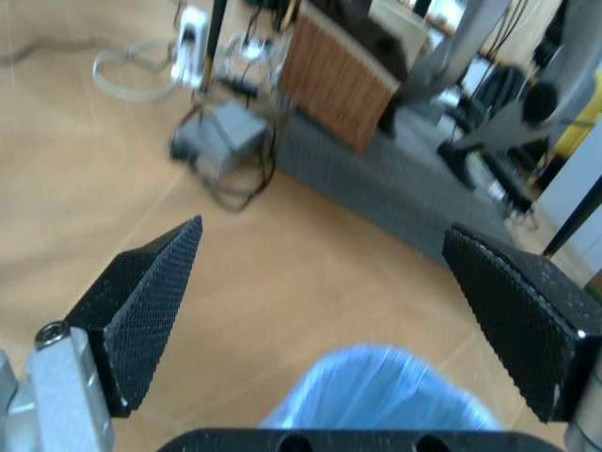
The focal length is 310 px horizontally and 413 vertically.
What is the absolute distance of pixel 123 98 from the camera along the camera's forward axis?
0.824m

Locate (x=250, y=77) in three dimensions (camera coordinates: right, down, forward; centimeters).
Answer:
(-18.3, -43.0, 118.3)

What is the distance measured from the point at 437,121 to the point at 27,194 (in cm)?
149.6

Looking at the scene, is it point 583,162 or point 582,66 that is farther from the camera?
point 583,162

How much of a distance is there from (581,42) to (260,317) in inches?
38.79

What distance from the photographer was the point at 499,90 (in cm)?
195.3

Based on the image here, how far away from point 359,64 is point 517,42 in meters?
1.726

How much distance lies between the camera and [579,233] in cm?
145.5

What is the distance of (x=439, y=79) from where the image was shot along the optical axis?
883 millimetres

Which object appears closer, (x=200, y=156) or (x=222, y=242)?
(x=222, y=242)

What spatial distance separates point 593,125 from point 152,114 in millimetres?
2043

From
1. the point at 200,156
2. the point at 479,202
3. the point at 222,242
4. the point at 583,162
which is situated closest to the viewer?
the point at 222,242

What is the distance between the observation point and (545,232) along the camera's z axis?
148.8cm

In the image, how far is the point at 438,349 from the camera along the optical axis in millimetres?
683

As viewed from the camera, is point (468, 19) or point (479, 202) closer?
point (468, 19)

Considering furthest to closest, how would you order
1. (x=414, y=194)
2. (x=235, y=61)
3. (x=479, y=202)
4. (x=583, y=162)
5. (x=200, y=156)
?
(x=583, y=162)
(x=235, y=61)
(x=479, y=202)
(x=414, y=194)
(x=200, y=156)

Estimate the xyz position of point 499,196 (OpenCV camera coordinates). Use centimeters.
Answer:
(79.9, -8.5, 119.6)

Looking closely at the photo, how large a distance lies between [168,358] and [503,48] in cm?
230.9

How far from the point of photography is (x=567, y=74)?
2.698 ft

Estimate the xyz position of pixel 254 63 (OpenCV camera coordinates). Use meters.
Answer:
(-0.182, -0.510, 1.280)

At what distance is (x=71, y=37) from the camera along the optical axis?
36.08 inches

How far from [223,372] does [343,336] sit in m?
0.247

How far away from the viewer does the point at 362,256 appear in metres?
0.787
